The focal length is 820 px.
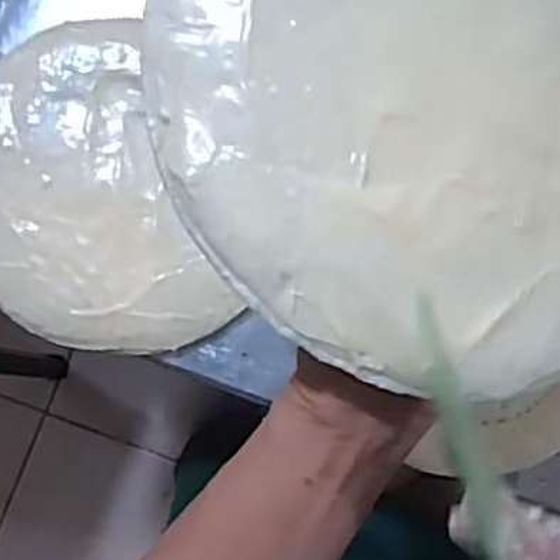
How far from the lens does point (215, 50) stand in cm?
25.5

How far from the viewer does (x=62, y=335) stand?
0.515 metres

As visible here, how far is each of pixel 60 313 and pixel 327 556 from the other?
0.906 feet

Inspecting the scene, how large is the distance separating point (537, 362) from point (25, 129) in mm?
369

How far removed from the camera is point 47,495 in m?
1.320

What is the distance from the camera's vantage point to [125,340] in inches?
20.40

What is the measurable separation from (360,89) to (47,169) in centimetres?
31.2

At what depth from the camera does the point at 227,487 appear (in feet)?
0.951

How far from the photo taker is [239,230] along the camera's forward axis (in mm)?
249

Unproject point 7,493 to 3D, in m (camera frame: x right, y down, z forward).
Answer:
(-0.415, 0.332, 1.314)

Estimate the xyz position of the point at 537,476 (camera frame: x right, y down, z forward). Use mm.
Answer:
(165, 126, 505)

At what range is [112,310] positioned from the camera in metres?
0.514

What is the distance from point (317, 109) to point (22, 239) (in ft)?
1.018

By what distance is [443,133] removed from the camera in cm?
25.4

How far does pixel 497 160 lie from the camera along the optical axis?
260 mm

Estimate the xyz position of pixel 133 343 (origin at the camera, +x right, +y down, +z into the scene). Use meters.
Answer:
(-0.088, 0.040, 0.519)

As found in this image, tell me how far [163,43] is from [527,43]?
117 millimetres
